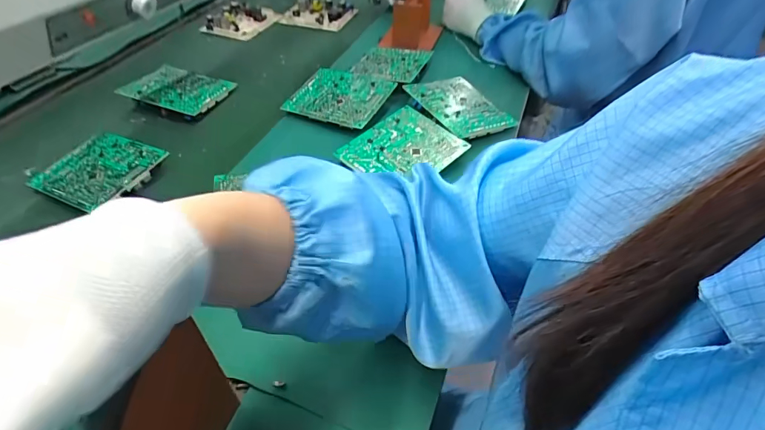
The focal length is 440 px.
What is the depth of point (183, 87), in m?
0.699
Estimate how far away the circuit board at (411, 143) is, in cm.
59.0
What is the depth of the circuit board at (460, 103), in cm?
66.4
